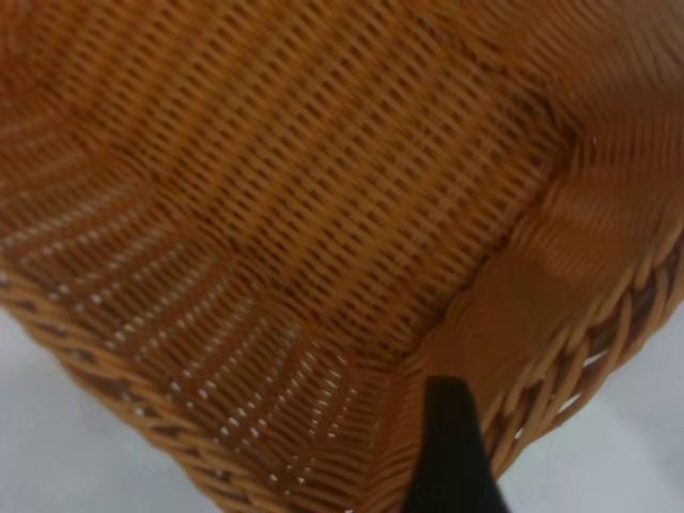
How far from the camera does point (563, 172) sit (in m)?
0.24

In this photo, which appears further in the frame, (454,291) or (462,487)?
(454,291)

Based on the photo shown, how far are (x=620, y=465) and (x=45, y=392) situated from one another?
0.25 m

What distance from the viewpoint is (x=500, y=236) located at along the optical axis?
0.25m

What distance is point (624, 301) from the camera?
0.17 meters

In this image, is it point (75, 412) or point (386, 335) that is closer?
point (386, 335)

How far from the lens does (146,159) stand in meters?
0.27

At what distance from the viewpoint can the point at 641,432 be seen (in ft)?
0.82

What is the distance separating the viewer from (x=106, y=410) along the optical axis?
302 millimetres

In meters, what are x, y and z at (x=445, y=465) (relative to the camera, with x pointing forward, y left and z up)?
(0.094, -0.016, -0.030)

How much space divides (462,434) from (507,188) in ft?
0.52

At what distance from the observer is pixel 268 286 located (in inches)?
10.44

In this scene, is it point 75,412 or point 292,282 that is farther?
point 75,412

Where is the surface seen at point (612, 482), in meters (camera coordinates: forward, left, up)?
(0.255, -0.107, -0.086)

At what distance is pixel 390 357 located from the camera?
10.23 inches

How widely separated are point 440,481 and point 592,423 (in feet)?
0.61

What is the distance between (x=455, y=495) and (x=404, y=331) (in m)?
0.17
